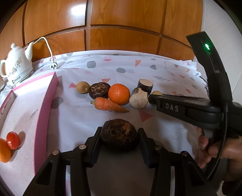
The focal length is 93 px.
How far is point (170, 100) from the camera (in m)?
0.084
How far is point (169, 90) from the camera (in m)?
0.229
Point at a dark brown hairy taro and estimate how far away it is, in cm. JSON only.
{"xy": [119, 138], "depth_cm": 9.2}
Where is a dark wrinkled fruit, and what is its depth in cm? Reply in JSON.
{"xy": [99, 90], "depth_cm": 16.3}
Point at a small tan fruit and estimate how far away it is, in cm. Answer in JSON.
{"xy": [82, 87], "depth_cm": 16.9}
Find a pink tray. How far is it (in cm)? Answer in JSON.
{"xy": [45, 105], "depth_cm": 11.3}
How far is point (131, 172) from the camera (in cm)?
8.5
